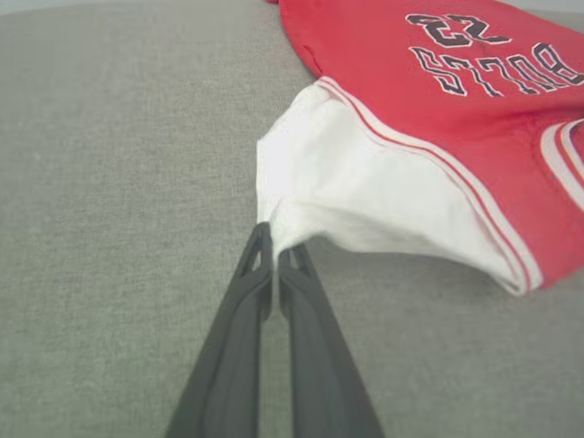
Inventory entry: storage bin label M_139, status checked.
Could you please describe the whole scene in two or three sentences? A red and white garment with dark, white-edged lettering and numbers lies on a grey, fabric-like surface. Two dark gripper fingers reach in from the bottom of the view and meet the white part of the garment.
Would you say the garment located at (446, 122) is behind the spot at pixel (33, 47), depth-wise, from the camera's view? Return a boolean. False
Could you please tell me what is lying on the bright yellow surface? The surface is actually grey, and a red and white garment is lying on it.
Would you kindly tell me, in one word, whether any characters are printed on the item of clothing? Yes
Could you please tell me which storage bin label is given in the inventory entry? The storage bin label given in the entry is M_139.
